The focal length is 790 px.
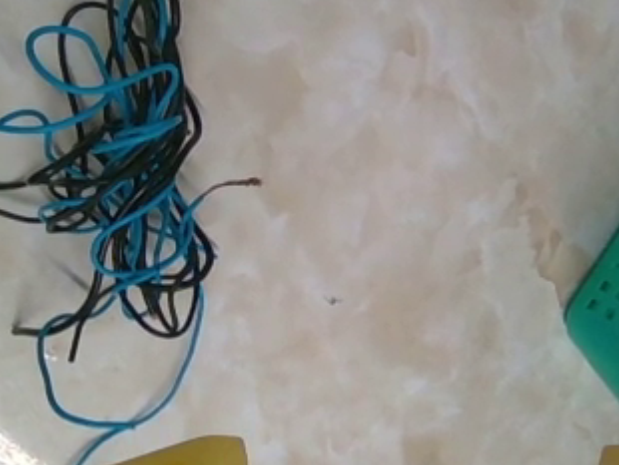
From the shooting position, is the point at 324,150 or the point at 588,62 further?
the point at 588,62

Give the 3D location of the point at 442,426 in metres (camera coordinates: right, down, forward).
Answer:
(0.065, 0.095, 0.385)

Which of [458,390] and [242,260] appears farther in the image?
[458,390]

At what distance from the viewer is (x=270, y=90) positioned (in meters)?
0.288

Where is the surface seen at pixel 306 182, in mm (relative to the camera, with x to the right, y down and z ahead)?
(0, -19, 307)

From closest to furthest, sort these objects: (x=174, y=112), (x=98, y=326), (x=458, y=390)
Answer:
(x=174, y=112), (x=98, y=326), (x=458, y=390)

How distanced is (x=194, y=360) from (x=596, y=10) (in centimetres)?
22.8

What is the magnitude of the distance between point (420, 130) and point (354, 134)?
30mm

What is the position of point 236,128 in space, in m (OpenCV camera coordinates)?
(-0.026, -0.038, 0.288)

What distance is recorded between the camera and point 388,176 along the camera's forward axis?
12.66 inches

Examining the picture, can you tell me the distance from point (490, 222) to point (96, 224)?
173 millimetres

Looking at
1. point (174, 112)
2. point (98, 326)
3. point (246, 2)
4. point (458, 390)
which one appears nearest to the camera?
point (174, 112)

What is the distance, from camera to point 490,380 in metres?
0.387

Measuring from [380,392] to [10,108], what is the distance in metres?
0.197

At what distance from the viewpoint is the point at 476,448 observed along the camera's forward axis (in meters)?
0.400

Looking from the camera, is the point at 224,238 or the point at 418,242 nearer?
the point at 224,238

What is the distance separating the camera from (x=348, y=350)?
1.129 ft

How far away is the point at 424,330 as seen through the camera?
35.8cm

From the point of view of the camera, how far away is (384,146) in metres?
0.315

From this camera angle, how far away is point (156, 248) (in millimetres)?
267

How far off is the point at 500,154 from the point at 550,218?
0.049m

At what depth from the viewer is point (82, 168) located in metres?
0.263

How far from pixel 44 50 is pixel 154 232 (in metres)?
0.067
